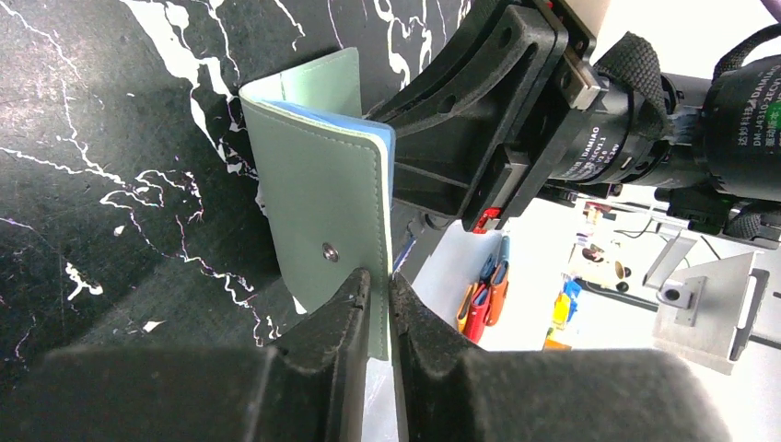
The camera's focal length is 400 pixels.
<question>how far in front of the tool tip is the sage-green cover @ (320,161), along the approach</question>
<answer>Close to 1.9 centimetres.</answer>
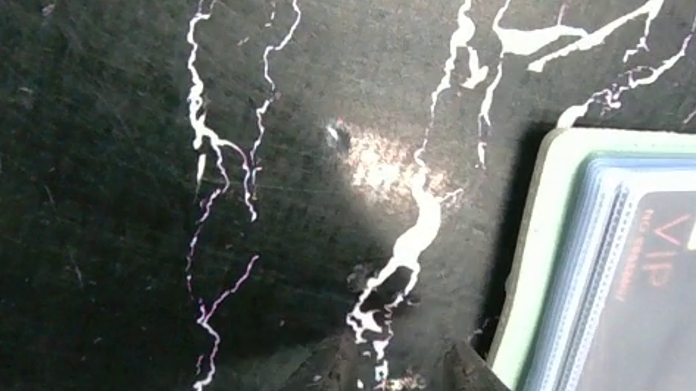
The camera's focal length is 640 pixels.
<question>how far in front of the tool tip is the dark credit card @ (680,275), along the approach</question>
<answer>Close to 2.2 centimetres.</answer>
